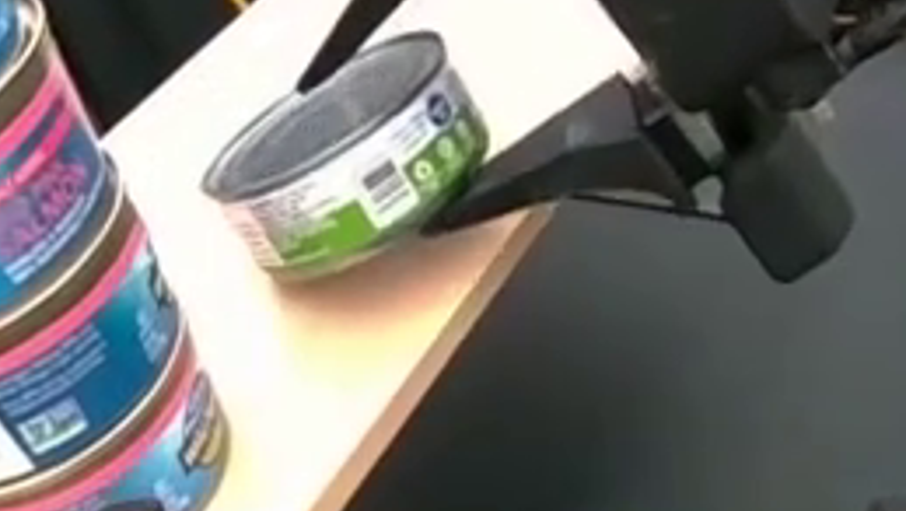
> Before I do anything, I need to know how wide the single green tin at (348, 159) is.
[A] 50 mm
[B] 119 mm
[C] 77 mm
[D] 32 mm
C
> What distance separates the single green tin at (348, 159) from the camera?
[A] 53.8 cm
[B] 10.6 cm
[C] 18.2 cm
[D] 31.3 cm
D
